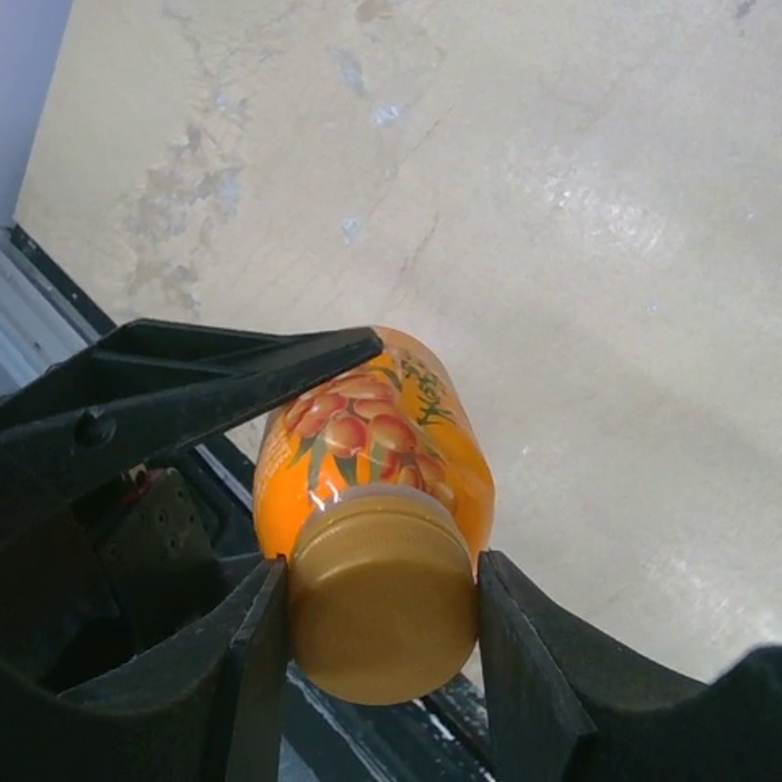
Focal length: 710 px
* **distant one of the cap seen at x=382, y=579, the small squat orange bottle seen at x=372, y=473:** small squat orange bottle
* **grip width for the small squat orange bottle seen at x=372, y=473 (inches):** 2
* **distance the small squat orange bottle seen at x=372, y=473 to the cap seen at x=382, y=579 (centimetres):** 4
